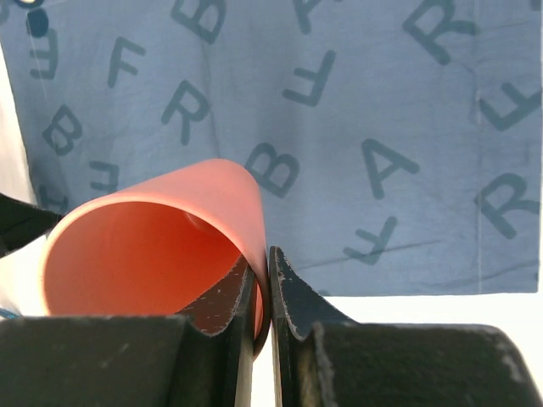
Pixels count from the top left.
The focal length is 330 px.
Of the surface at (x=180, y=236) and the surface at (x=415, y=281), the one nearer the lens is the surface at (x=180, y=236).
The surface at (x=61, y=32) lies at roughly 38.5 cm from the camera.
The surface at (x=61, y=32) and the surface at (x=328, y=288) are 42.9 cm apart.
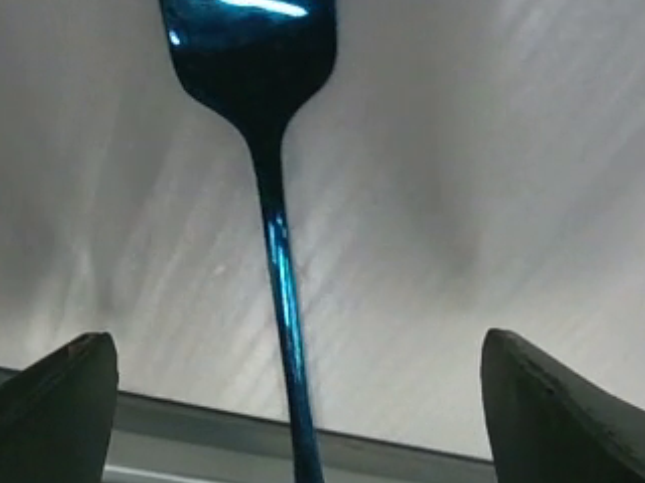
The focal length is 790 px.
Of the surface at (x=484, y=437) and the surface at (x=486, y=174), the one nearer the lens is the surface at (x=486, y=174).
The surface at (x=404, y=109) lies at roughly 12.1 cm from the camera.
The surface at (x=404, y=109) and the surface at (x=547, y=113) are 2.3 cm apart.
